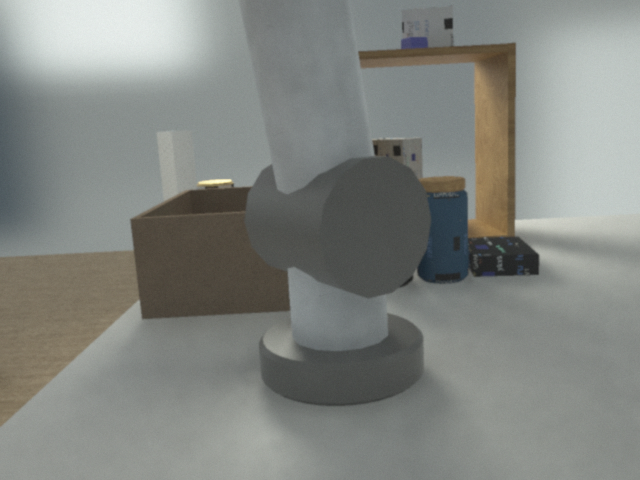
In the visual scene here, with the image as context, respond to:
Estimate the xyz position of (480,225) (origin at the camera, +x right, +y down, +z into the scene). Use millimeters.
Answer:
(294, -27, 1121)

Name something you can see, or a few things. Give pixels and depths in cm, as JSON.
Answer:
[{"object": "jar", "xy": [446, 231], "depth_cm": 77.8}]

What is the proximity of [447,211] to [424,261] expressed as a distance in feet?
0.242

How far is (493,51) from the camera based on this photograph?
3.168 feet

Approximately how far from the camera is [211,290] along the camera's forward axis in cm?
71.5

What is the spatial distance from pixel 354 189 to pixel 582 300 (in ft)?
1.261

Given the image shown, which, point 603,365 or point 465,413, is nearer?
point 465,413

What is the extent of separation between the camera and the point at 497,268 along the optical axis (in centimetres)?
81.6

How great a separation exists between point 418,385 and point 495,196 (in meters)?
0.642

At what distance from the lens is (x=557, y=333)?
0.600 metres

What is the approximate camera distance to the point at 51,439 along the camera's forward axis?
448 mm

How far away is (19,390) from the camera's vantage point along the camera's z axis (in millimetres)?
2675

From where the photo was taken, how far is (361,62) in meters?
1.005

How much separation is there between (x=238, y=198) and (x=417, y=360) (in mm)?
557

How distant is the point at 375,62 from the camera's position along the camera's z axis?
3.346 feet

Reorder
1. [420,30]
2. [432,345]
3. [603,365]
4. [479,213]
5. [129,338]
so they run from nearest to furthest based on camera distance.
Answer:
[603,365] → [432,345] → [129,338] → [420,30] → [479,213]

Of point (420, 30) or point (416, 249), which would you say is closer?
point (416, 249)

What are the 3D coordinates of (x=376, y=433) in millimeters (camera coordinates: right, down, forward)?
(40, 136, 430)
